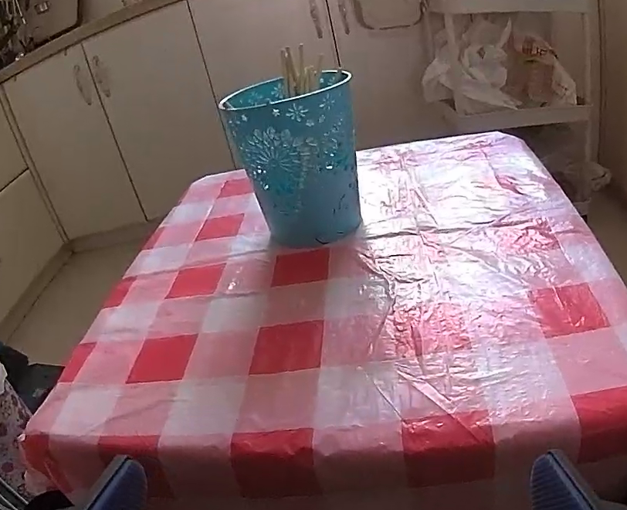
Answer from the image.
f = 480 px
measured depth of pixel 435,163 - 60.3 centimeters
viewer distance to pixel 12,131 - 139.6 centimeters
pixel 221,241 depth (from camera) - 54.5 centimeters
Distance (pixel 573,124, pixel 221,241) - 99.5 centimeters
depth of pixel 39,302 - 145.9 centimeters
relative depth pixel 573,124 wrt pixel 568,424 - 83.2 centimeters
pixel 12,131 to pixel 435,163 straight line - 148.7 centimeters
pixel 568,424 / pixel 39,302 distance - 164.8 centimeters
